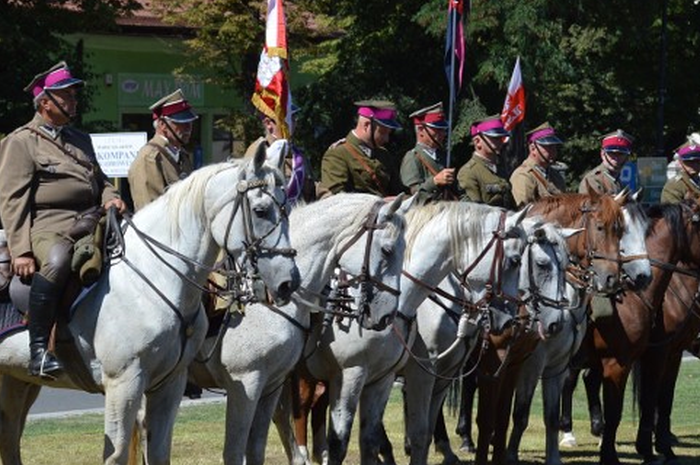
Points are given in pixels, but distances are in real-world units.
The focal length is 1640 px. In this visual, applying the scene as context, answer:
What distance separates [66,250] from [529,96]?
2787cm

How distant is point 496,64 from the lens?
3716 centimetres

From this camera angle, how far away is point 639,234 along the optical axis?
1433 centimetres

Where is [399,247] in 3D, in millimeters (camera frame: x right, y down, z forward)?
(345, 106, 11472)

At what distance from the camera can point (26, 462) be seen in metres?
14.7

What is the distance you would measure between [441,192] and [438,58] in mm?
28020

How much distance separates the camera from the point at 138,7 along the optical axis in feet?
108

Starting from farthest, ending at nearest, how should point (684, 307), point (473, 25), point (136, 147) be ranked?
point (473, 25), point (136, 147), point (684, 307)

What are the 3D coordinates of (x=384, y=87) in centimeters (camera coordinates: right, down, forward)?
(88, -366, 4144)

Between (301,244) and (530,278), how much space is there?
2.45 m

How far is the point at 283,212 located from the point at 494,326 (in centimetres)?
309

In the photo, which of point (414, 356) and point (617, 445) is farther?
point (617, 445)

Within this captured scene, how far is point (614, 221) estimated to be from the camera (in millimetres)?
14216

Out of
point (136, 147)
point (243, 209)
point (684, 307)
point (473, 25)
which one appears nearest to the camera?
point (243, 209)

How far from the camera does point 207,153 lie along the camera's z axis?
4510 centimetres

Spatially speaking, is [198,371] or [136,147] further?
[136,147]

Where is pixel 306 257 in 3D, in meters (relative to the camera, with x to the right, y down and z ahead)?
(-0.30, 0.18, 11.32)

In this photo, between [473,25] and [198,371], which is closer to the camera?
[198,371]

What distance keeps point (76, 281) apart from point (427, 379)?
340cm

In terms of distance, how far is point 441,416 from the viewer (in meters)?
15.3

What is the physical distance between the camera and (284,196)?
1027cm

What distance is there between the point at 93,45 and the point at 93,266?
31748 mm

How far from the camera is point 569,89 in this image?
4153 centimetres
